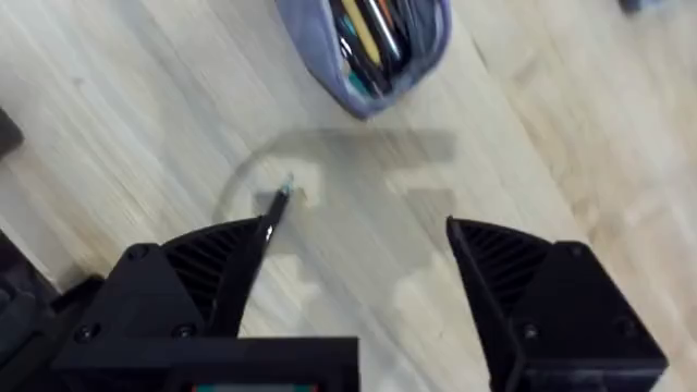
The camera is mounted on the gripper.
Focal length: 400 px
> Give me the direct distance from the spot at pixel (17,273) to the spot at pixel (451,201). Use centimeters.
About 40.8 cm
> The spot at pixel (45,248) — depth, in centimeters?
About 36.2 cm
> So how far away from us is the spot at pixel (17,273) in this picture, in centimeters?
About 36.3 cm
